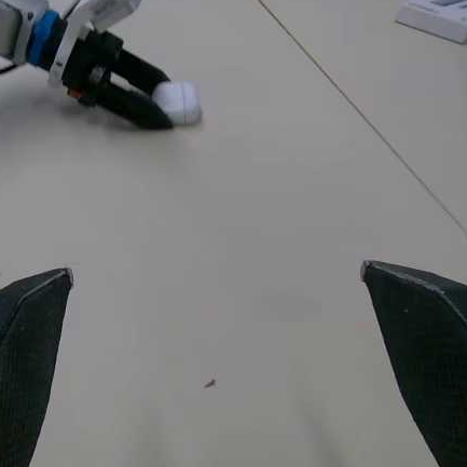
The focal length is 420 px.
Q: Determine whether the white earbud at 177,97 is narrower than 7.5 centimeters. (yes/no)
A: yes
